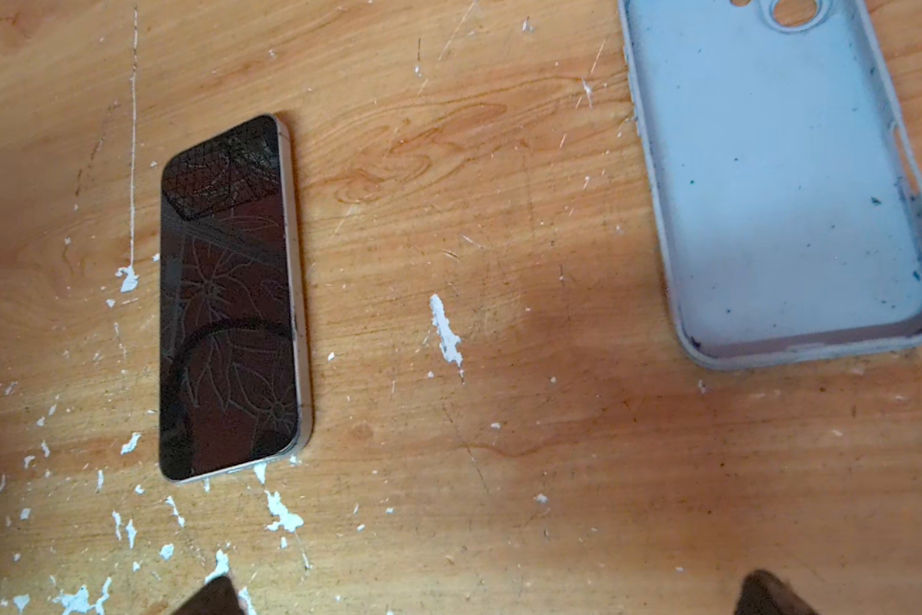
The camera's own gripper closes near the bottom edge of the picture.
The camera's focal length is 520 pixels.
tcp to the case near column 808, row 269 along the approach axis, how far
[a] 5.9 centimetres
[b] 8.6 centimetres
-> b
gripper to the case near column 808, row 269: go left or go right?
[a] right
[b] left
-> a
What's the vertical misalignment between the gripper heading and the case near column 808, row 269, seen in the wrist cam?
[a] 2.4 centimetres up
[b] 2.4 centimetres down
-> a
